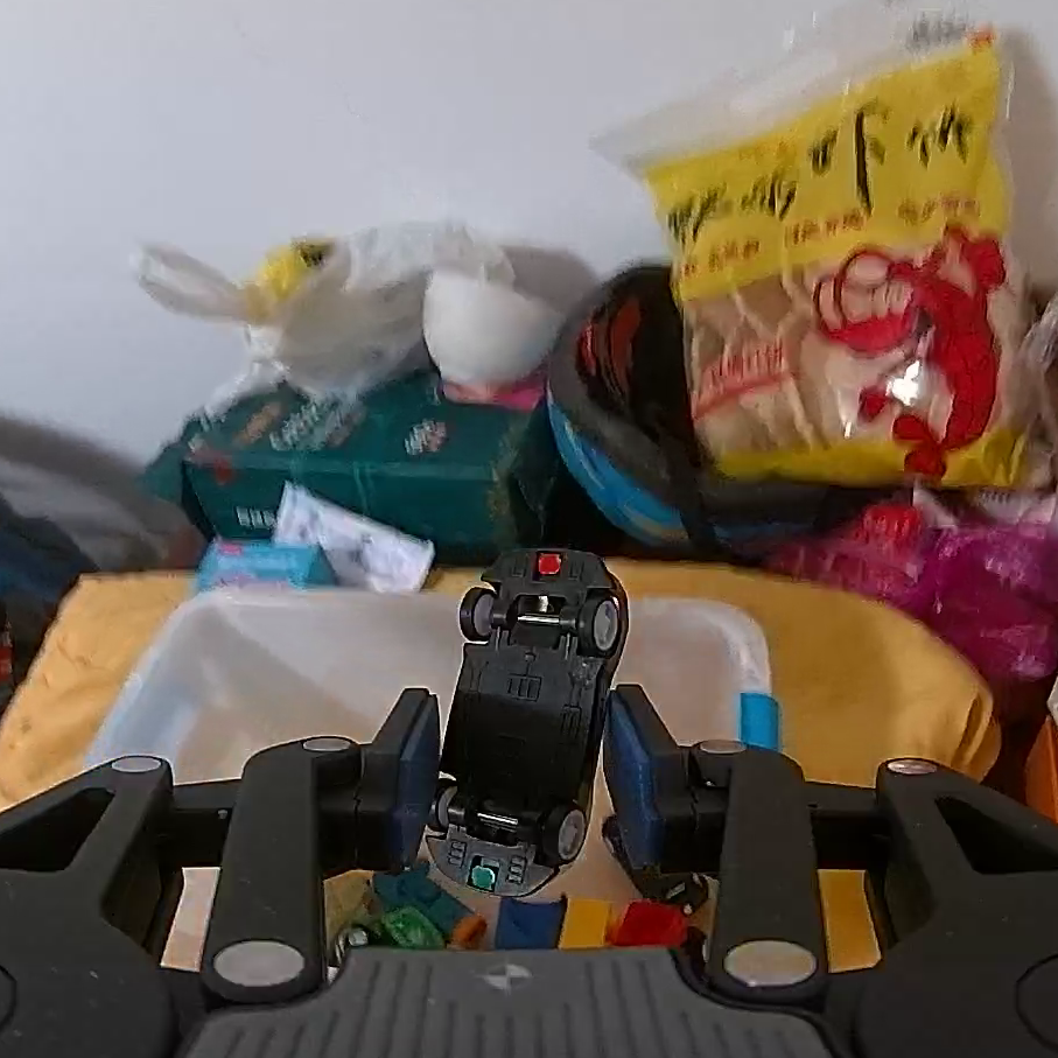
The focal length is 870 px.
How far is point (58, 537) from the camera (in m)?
1.097
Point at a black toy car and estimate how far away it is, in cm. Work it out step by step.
Location: (532, 715)
Edge pixels: (503, 896), (553, 550)
Apparent span = sqrt((553 - 503)**2 + (896 - 550)**2) = 350 px
Physical span ~ 5.5 cm
Depth = focal length * physical span / apparent span = 870 * 5.5 / 350 = 13.7 cm
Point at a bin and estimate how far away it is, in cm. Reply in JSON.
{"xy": [252, 645], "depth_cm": 41.1}
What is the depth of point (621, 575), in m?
0.492
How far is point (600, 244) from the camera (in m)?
0.626
